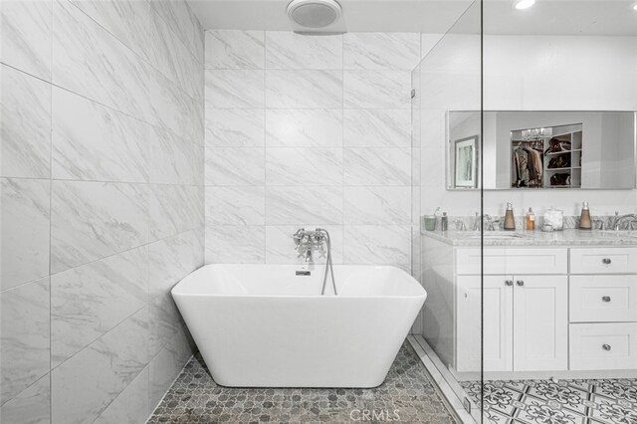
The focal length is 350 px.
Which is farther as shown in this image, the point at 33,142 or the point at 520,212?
the point at 520,212

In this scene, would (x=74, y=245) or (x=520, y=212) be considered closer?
(x=74, y=245)

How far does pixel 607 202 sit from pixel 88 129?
3.02 metres

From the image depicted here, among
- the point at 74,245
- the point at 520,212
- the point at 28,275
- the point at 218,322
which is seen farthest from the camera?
the point at 520,212

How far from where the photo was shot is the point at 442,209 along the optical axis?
7.19ft

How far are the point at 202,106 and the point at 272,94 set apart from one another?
1.80 ft

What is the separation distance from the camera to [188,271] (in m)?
2.41

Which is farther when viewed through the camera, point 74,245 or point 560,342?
point 560,342

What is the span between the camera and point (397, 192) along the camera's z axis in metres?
2.78

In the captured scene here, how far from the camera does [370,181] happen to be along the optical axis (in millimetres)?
2768

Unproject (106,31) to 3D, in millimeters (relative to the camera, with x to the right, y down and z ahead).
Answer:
(-893, -762, 1469)

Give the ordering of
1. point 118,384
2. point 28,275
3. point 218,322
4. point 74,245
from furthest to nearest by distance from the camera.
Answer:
point 218,322
point 118,384
point 74,245
point 28,275

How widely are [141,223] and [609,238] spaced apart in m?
2.61

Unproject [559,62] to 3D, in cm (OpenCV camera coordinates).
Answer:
(167, -104, 241)

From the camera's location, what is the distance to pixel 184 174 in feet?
7.67

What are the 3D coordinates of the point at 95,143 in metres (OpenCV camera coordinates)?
(-0.90, -0.27, 1.40)

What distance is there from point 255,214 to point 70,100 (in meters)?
1.63

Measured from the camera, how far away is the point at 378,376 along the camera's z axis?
204 centimetres

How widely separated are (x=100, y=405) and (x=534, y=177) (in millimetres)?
2878

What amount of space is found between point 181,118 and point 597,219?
2.90m

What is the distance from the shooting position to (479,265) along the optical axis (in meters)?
1.73

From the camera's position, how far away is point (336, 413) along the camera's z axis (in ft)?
6.03

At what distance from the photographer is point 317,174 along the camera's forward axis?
2.76m
